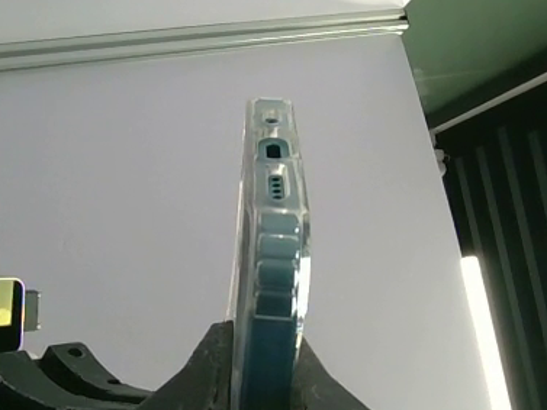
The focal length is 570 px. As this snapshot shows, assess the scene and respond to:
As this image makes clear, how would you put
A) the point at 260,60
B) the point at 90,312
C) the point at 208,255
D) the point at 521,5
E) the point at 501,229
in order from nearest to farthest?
the point at 90,312 → the point at 208,255 → the point at 260,60 → the point at 521,5 → the point at 501,229

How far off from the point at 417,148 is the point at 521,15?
0.93m

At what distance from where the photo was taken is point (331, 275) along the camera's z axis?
855mm

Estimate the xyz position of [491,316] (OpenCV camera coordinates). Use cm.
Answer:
(96.9, 49.8, 248.1)

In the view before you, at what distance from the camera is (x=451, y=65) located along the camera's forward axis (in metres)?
1.92

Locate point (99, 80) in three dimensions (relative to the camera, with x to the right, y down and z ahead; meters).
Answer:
(-0.244, -0.173, 0.811)

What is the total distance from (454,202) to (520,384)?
33.47 inches

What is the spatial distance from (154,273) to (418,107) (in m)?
0.51

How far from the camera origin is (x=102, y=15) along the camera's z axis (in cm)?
77.2

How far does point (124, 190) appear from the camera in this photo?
0.79 meters

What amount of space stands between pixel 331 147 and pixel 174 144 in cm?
24.2

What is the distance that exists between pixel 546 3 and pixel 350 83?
37.42 inches

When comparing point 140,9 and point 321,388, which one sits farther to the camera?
point 140,9

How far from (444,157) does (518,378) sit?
40.40 inches

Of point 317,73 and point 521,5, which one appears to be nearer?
point 317,73

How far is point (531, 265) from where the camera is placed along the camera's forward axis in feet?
7.24

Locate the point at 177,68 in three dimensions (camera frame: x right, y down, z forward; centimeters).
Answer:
(-14.0, -19.7, 84.7)

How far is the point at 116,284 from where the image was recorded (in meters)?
0.77

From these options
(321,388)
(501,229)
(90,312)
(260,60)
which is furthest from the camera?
(501,229)

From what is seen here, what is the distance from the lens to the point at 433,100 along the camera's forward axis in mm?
2229

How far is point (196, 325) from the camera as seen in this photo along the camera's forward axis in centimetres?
78.6

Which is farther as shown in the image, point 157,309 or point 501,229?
point 501,229

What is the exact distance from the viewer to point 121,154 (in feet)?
2.62
